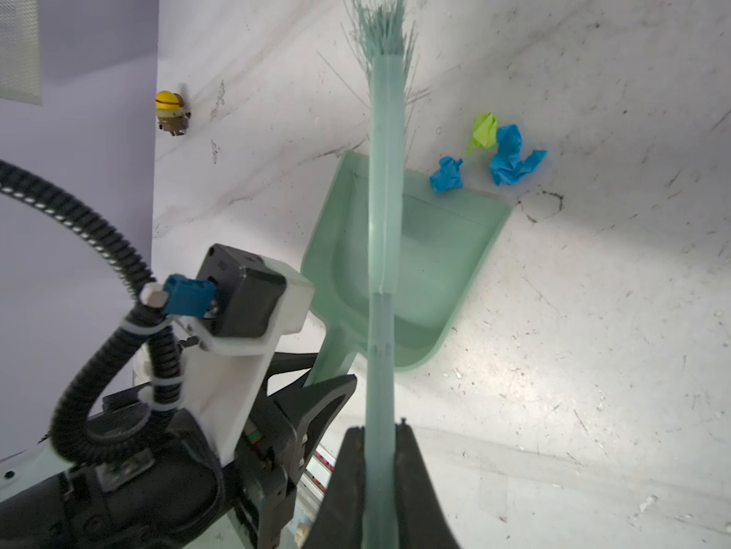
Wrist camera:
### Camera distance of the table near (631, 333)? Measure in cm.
It's 16.3 cm away.

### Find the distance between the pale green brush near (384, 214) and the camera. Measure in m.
The depth is 0.087 m.

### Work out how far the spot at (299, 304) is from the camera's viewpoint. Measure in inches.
The depth is 6.2 in.

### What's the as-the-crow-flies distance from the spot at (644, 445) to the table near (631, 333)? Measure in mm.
It's about 58 mm.

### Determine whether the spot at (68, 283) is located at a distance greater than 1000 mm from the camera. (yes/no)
No.

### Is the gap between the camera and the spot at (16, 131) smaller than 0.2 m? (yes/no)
No.

